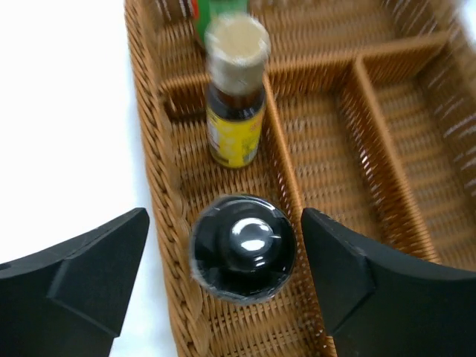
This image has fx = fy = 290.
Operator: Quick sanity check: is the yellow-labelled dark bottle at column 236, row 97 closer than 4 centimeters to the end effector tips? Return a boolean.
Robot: false
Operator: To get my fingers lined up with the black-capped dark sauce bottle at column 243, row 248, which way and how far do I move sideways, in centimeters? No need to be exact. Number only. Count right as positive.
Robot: +1
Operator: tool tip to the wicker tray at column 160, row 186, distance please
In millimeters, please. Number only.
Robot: 88
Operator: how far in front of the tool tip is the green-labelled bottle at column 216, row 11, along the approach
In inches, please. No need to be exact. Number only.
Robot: 7
